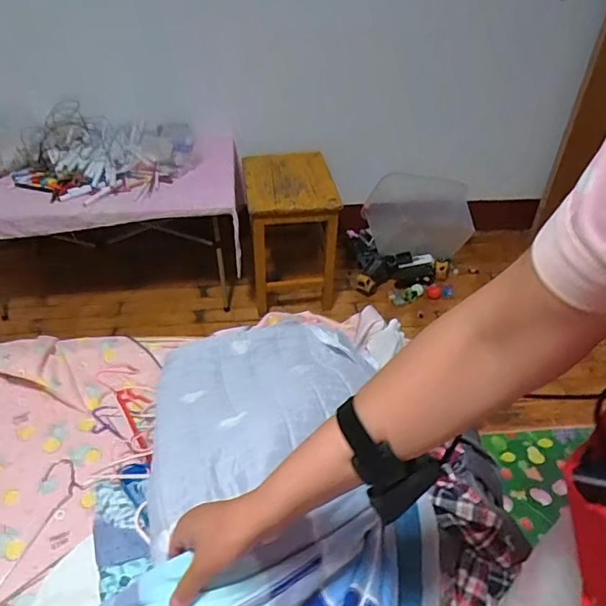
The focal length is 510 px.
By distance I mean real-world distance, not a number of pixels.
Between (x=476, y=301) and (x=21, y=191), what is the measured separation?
1.528 meters

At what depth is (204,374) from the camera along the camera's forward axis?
3.166ft

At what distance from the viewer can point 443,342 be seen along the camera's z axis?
1.319ft

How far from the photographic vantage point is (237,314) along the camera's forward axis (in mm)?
1967

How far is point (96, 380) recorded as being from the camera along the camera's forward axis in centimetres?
106.0

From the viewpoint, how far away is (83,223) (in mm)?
1495

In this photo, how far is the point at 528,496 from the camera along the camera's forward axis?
1366 mm

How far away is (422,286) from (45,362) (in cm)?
140.1

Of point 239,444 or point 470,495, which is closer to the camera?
point 239,444

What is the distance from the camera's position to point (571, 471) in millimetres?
477

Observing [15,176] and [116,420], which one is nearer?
[116,420]

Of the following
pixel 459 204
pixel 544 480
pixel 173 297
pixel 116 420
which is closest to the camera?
pixel 116 420

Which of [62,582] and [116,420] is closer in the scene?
[62,582]

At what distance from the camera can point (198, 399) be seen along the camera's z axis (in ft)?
2.858

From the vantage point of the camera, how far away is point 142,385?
1062mm

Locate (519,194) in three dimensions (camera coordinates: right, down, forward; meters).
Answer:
(0.939, -0.468, 2.218)

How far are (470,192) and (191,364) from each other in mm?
1605

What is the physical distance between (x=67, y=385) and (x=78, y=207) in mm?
665

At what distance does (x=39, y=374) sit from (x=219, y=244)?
0.841 m

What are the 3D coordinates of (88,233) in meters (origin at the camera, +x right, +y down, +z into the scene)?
(-0.646, -0.209, 1.542)

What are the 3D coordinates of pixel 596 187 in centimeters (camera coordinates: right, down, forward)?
(17.3, -6.8, 30.3)

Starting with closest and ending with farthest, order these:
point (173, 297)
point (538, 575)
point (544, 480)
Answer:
point (538, 575) → point (544, 480) → point (173, 297)

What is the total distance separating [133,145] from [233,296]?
65.7 cm
